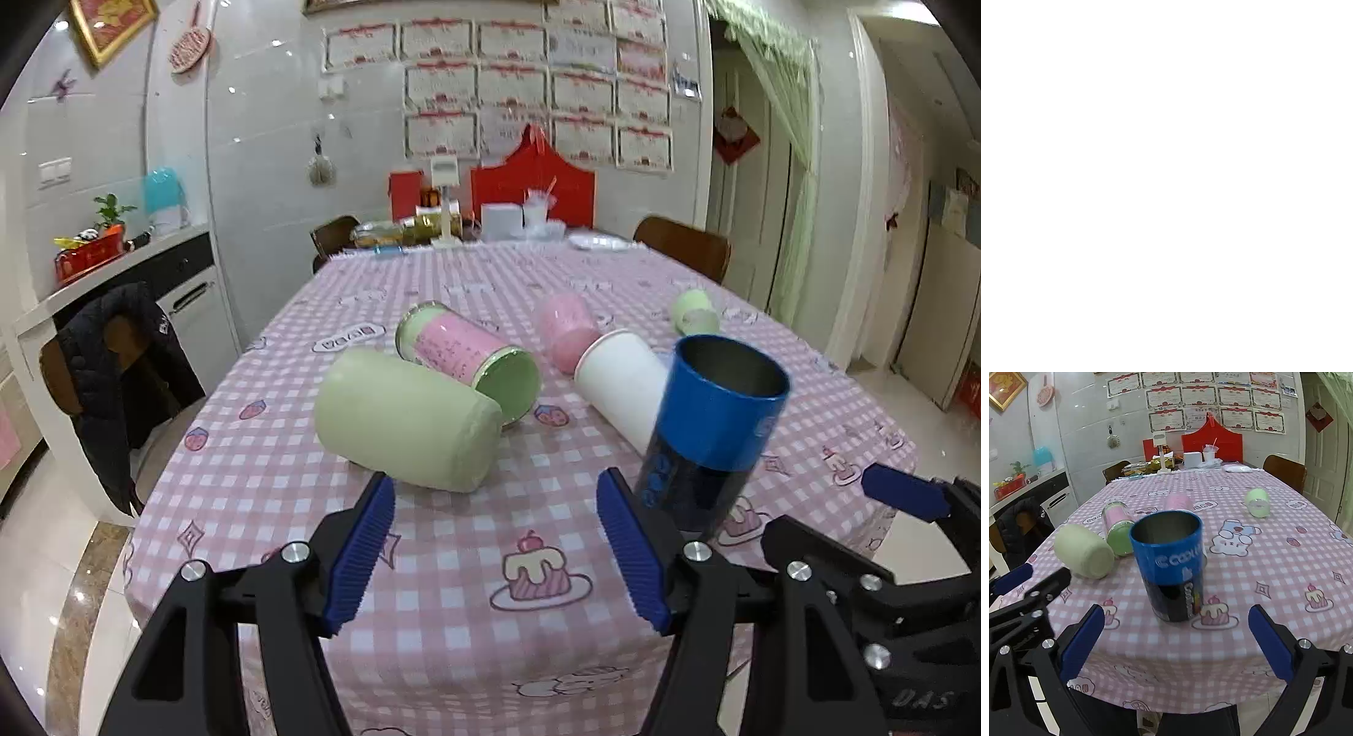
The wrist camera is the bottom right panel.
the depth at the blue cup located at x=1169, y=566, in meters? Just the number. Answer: 0.146
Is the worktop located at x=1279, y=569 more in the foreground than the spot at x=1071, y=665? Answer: No
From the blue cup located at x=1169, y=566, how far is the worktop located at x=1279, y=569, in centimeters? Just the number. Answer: 19.5
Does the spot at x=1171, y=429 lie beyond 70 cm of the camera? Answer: Yes
